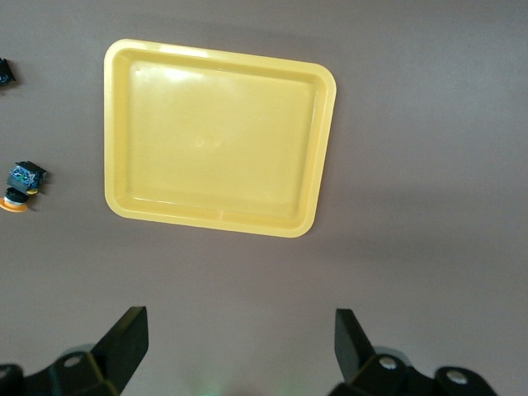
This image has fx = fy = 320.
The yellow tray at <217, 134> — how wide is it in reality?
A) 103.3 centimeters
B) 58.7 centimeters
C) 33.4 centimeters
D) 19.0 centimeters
C)

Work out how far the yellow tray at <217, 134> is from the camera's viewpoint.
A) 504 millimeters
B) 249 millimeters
A)

